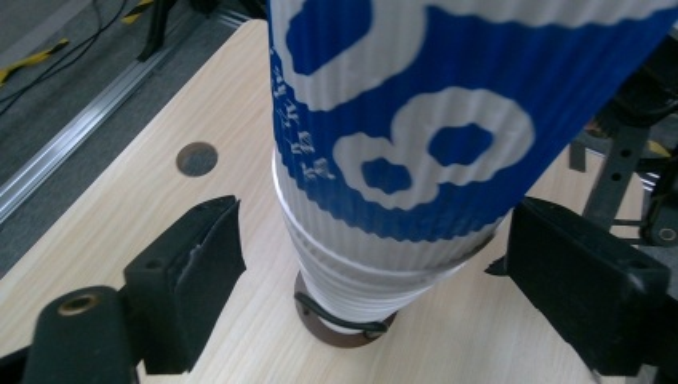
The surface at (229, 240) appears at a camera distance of 8.6 centimeters.
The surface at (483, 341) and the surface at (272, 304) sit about 21.7 centimeters from each other.
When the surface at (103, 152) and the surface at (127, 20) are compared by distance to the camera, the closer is the surface at (103, 152).
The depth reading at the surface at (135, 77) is 128.9 centimeters.
